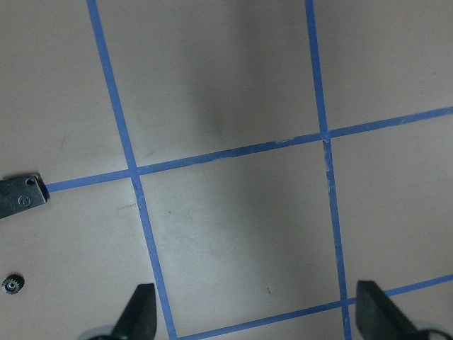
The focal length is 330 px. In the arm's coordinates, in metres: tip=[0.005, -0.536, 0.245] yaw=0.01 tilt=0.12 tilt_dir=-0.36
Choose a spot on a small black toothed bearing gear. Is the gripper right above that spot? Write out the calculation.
Small black toothed bearing gear: at (13, 283)
Where the gripper would land: (217, 186)
Error right in the picture ≈ -0.255 m
Error up in the picture ≈ -0.110 m
Picture right, in the arm's axes = (cos(yaw), sin(yaw)) = (cos(0.01), sin(0.01)) = (1.000, 0.010)
Picture up, in the arm's axes = (-sin(yaw), cos(yaw)) = (-0.010, 1.000)
Move = error right * picture right + error up * picture up = -0.255 * (1.000, 0.010) + (-0.110) * (-0.010, 1.000) = (-0.254, -0.113) m
New position = tip + move = (0.005, -0.536) + (-0.254, -0.113) = (-0.249, -0.649) m
Distance to move = sqrt((-0.254)^2 + (-0.113)^2) = 0.278 m
Lined up (within 0.02 m)? 0.278 >= 0.02, so no
